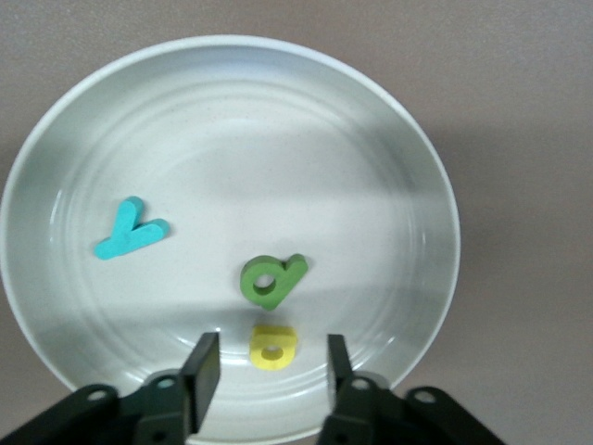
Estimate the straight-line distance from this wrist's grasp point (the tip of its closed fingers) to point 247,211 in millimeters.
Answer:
67

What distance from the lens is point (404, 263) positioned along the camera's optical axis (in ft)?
0.59

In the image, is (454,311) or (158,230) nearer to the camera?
(158,230)

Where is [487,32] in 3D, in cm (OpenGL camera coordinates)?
(8.5, 8.6, -15.9)

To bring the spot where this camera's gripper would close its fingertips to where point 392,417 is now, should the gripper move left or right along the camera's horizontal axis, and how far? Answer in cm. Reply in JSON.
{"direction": "right", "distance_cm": 3.9}

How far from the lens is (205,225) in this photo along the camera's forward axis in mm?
171

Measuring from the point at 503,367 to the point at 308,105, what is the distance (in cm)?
20.4

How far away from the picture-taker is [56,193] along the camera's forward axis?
0.15 meters

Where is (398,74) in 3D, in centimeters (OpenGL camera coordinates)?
(4.5, 6.7, -16.1)

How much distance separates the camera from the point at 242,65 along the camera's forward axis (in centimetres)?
13.8

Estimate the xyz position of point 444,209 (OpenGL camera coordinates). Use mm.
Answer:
(65, 7, -159)

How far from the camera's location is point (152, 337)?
0.19 m

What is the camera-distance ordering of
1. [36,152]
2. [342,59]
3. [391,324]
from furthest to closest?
[391,324] > [342,59] > [36,152]

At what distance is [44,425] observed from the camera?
9.6 cm

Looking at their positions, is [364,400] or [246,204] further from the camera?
[246,204]

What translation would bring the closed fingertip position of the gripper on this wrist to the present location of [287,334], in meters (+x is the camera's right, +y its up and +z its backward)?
(0.005, 0.001, -0.027)

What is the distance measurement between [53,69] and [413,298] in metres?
0.19

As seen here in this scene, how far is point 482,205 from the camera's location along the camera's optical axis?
187 millimetres

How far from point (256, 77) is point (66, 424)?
13.1 cm

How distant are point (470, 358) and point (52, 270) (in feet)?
0.77

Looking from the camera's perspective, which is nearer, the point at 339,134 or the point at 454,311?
the point at 339,134

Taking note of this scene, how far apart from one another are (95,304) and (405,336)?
6.18 inches

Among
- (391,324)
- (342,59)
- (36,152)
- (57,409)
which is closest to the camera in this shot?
(57,409)

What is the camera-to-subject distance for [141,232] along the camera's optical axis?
0.16 metres

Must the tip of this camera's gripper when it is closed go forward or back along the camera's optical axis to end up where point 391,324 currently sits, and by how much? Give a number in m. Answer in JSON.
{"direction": "forward", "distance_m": 0.026}

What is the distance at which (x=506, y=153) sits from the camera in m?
0.18

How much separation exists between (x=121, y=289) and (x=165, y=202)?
51 mm
